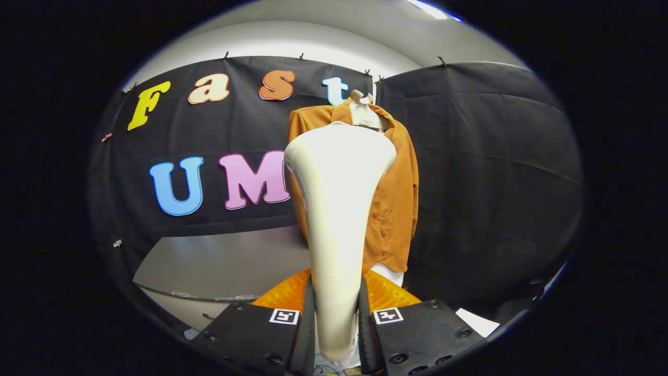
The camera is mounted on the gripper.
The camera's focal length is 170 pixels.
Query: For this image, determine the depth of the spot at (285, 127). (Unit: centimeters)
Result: 84.1 cm
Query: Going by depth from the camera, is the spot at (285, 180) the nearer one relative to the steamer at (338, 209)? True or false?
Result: false
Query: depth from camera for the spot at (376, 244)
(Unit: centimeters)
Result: 48.4 cm
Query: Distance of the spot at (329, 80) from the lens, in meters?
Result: 0.937 m
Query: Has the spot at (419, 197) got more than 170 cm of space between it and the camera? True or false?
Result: false
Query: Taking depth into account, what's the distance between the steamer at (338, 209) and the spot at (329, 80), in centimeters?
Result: 125.2 cm
